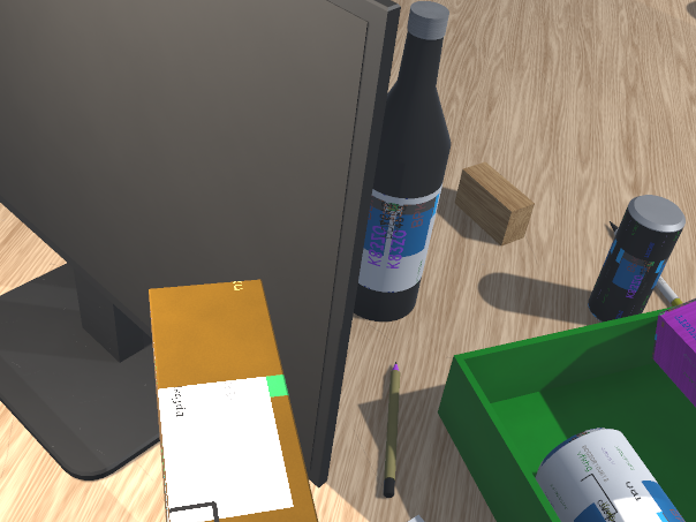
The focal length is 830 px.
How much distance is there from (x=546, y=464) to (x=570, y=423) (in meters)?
0.113

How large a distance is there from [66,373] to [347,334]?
0.349 m

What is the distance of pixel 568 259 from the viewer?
900mm

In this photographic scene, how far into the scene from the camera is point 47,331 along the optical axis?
0.735 m

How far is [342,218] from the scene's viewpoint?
0.399 metres

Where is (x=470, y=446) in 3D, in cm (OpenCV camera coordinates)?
(10.0, 15.0, 67.2)

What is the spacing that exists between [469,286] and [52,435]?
42.1 cm

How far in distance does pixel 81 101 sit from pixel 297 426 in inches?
9.73

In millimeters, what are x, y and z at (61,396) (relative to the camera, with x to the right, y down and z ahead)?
(-233, 111, 685)

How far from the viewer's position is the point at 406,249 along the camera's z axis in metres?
0.741

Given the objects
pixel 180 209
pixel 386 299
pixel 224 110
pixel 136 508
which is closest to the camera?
pixel 224 110

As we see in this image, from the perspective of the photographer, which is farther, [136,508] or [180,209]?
[136,508]

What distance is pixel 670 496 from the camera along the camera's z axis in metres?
0.681

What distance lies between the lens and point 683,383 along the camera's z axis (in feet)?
2.287

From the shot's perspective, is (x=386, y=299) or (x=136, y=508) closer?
(x=136, y=508)

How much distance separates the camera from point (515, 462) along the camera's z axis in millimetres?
605

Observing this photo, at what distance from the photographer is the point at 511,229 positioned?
2.937ft
